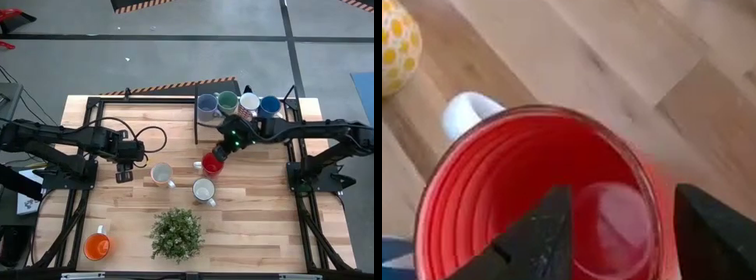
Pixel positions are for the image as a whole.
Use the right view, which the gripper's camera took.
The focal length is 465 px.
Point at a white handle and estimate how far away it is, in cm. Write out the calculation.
Location: (466, 110)
Edge pixels: (441, 126), (489, 97)
Span in the image = √((489 − 441)² + (126 − 97)²) = 56 px
Physical span ≈ 2.4 cm
Distance from the camera = focal length × physical span ÷ span in the image = 465 × 2.4 ÷ 56 = 19.9 cm
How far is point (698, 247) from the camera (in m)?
0.087
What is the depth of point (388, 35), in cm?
27.4
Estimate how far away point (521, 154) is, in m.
0.187
